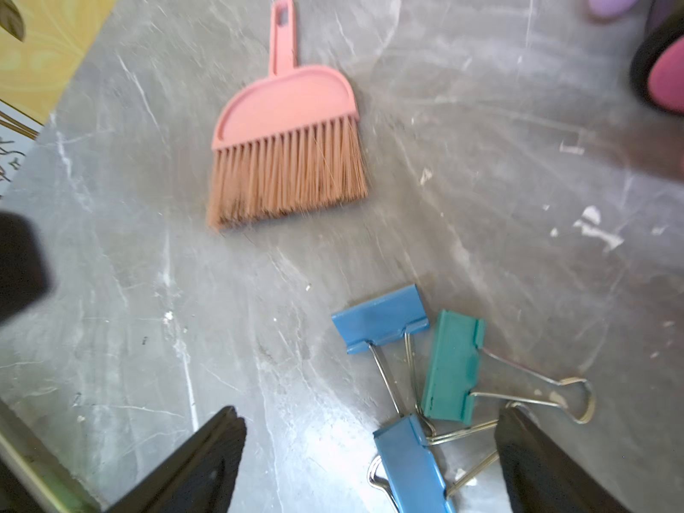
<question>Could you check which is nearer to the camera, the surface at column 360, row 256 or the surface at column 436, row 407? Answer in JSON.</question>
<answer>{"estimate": "surface at column 436, row 407"}</answer>
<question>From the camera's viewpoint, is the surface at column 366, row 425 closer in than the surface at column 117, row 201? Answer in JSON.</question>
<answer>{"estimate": true}</answer>
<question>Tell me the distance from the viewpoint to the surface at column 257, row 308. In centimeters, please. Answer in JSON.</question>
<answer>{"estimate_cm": 20.6}</answer>
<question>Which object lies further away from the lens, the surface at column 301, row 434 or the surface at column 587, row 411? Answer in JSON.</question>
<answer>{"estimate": "surface at column 301, row 434"}</answer>
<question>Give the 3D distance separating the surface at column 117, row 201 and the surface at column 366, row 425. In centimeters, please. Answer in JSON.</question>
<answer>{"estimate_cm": 28.0}</answer>
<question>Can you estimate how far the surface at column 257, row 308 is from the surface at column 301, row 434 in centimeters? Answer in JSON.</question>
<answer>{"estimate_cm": 8.0}</answer>
